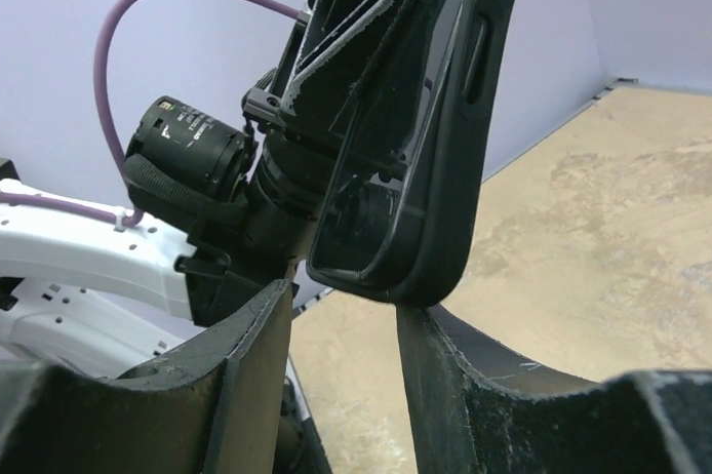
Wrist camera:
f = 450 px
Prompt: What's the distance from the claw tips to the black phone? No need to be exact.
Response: The black phone is 65mm away.

